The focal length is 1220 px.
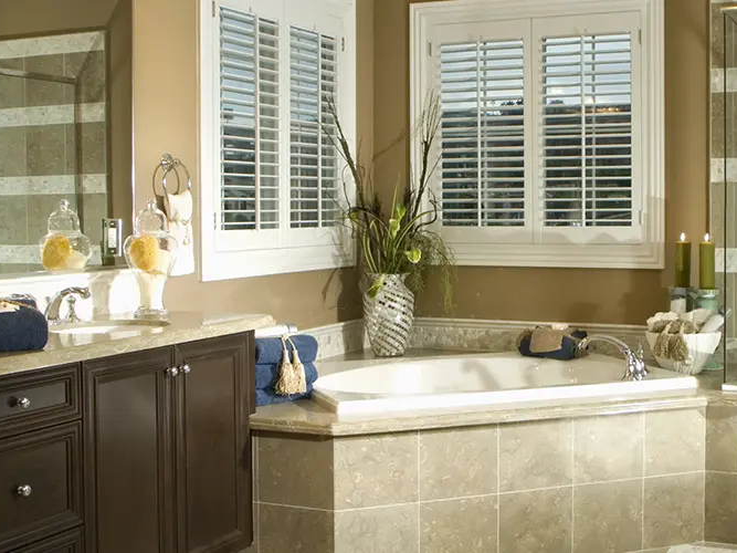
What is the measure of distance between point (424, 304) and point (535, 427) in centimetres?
156

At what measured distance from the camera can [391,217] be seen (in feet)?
17.4

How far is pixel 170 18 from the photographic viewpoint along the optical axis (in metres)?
4.05

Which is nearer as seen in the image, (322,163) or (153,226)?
(153,226)

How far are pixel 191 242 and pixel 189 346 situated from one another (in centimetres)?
75

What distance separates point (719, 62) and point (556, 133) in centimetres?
72

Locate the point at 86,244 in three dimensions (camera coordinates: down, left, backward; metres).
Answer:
(-0.09, 0.84, -3.68)

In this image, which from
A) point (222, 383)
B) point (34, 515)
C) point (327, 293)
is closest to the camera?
point (34, 515)

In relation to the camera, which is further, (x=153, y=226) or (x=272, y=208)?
(x=272, y=208)

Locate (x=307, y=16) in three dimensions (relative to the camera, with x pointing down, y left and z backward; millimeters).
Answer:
(-1036, 241, -4879)

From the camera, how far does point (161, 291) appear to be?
3.69 m

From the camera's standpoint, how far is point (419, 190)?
521cm

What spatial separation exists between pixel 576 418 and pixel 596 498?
11.2 inches

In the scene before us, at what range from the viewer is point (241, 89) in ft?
14.6

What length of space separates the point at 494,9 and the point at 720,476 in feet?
7.24

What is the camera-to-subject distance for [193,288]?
4226 mm

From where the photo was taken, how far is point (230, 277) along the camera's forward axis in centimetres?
441

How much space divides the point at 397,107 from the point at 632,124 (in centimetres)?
105

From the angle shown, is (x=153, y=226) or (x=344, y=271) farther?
(x=344, y=271)

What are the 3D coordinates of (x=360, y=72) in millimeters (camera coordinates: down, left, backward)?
(-886, 33, -5312)

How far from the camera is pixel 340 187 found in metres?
5.17

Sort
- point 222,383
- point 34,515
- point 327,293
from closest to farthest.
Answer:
point 34,515 → point 222,383 → point 327,293

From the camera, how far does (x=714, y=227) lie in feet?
15.8
